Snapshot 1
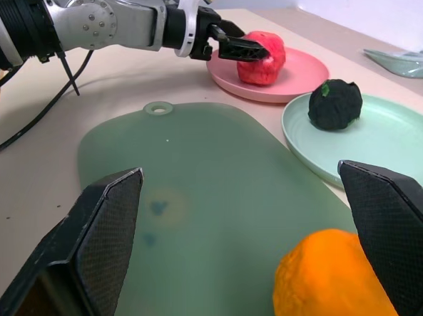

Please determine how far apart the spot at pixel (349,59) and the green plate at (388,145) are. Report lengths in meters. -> 0.30
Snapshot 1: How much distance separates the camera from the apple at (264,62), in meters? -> 0.39
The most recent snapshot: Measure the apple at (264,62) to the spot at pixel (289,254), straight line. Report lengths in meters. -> 0.29
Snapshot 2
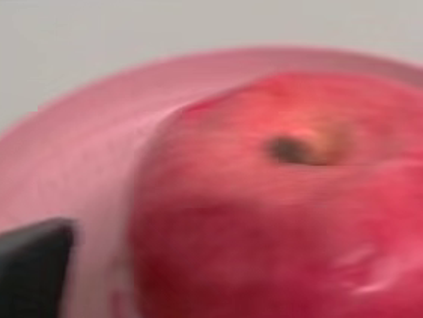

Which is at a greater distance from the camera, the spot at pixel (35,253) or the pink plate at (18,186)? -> pink plate at (18,186)
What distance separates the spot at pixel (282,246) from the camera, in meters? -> 0.08
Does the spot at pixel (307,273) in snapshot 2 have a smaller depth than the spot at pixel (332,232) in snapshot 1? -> yep
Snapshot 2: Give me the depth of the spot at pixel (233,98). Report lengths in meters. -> 0.12
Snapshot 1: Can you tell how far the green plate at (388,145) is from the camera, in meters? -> 0.32
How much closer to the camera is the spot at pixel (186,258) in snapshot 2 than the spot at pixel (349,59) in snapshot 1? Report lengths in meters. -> 0.46
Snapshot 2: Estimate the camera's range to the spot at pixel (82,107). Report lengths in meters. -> 0.20
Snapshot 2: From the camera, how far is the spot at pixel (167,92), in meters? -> 0.21
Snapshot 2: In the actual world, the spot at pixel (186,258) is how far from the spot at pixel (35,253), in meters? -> 0.02
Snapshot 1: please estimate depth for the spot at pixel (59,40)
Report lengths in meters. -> 0.28
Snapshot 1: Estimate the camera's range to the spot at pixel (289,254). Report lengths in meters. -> 0.17
